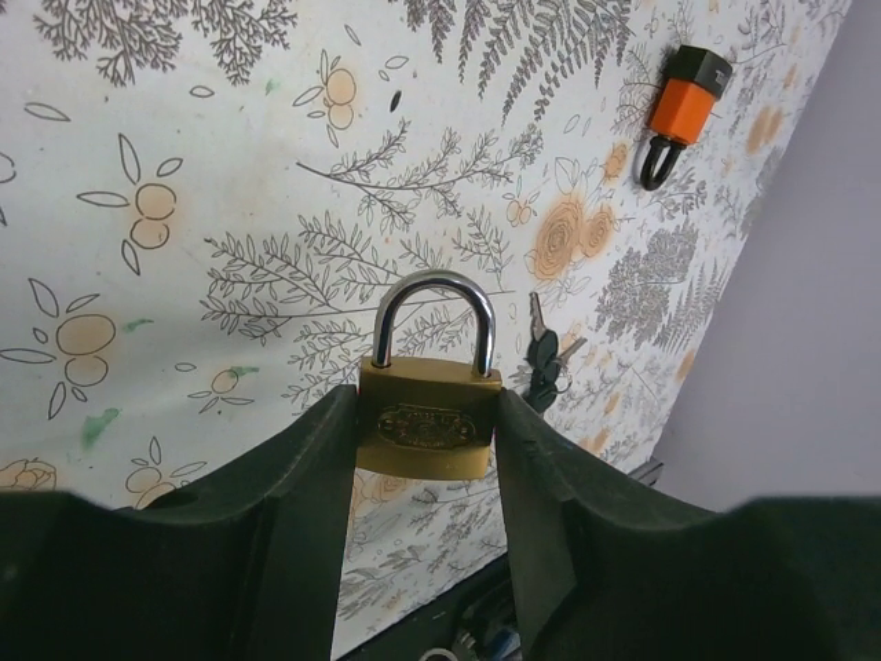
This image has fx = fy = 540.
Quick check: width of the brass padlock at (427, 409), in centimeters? 3.5 centimeters.
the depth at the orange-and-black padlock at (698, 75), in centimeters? 27.0 centimeters.
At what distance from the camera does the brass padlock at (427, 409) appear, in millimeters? 139 millimeters.
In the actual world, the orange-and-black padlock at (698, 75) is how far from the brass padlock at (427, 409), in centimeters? 24.2 centimeters.
